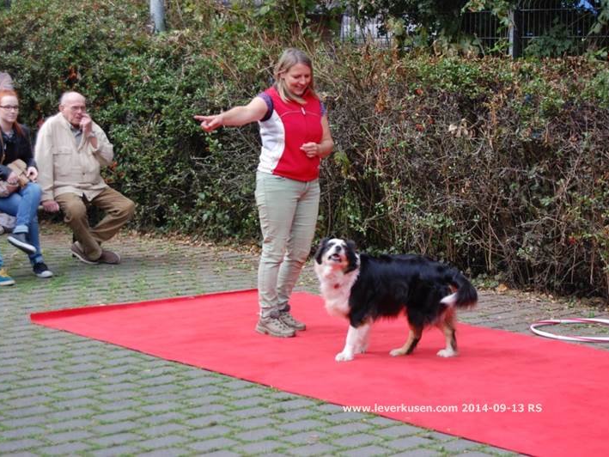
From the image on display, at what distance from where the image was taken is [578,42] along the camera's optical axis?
564 inches

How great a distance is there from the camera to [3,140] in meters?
10.6

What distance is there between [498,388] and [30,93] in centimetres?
980

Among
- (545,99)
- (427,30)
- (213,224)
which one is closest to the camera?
(545,99)

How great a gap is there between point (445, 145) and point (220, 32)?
4485 mm

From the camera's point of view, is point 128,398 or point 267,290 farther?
point 267,290

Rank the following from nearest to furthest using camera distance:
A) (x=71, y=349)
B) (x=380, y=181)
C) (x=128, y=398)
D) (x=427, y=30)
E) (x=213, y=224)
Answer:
(x=128, y=398) < (x=71, y=349) < (x=380, y=181) < (x=213, y=224) < (x=427, y=30)

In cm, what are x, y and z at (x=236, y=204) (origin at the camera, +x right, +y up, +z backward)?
(-81, 28, -1235)

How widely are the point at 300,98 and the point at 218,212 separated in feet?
16.5

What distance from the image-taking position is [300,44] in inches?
513

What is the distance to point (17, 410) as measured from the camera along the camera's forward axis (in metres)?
5.89

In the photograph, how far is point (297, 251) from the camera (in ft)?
26.2

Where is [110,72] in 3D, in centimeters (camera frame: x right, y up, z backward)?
(-252, 203, -1339)

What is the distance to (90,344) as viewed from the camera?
755 centimetres

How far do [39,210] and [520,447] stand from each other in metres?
10.8

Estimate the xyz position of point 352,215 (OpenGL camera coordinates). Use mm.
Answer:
(508, 141, -10913)

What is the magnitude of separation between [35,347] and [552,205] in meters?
4.65

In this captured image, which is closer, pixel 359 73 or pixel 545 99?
pixel 545 99

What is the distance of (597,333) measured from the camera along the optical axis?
808 centimetres

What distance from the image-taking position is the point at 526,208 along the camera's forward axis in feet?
31.1

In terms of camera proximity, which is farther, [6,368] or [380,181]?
[380,181]

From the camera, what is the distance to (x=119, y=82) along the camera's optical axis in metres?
13.5

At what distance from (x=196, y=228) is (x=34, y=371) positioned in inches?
251
